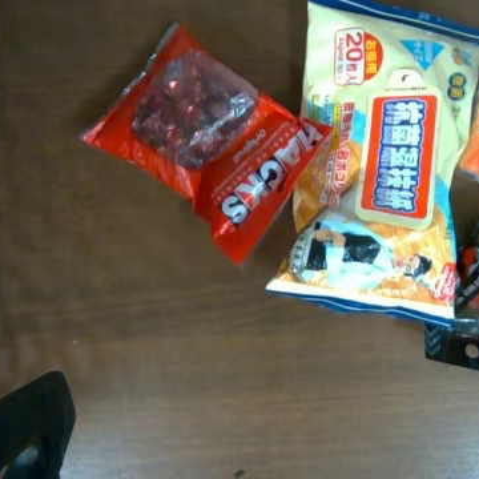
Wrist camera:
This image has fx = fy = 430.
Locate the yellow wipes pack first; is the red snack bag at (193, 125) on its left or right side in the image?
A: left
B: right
A
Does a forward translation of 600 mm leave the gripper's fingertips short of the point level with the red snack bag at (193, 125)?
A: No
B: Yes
A
